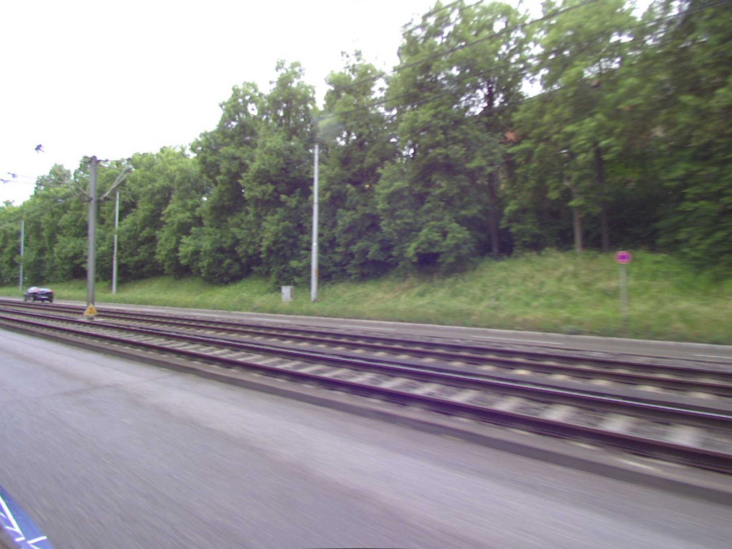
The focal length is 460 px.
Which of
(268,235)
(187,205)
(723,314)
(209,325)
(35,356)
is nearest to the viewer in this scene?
(35,356)

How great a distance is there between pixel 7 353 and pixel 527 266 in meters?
20.7

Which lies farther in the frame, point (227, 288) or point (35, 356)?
point (227, 288)

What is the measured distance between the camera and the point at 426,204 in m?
26.5

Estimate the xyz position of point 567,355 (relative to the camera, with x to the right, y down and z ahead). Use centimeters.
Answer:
(415, 162, 942)

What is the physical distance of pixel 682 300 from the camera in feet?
54.9

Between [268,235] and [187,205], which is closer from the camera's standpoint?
[268,235]

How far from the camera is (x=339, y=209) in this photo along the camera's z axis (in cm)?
3147

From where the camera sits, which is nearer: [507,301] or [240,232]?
[507,301]

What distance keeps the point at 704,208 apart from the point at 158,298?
37.9m

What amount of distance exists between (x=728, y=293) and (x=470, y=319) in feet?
30.2

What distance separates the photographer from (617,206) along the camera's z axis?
96.0 feet

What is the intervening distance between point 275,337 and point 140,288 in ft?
128

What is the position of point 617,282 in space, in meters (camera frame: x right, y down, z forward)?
(10.37, 0.33, 18.91)

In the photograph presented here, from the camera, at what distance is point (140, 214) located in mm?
46847

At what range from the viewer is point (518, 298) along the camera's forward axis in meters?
20.1

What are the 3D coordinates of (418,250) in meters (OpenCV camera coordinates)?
(2.78, -1.24, 24.26)

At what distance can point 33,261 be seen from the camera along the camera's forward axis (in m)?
67.9

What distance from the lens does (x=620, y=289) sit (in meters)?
18.7

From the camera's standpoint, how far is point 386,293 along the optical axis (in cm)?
2573

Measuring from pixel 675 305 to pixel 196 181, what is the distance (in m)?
40.6

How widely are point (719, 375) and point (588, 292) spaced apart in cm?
1173

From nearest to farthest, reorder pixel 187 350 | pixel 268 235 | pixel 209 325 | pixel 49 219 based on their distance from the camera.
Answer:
pixel 187 350 → pixel 209 325 → pixel 268 235 → pixel 49 219
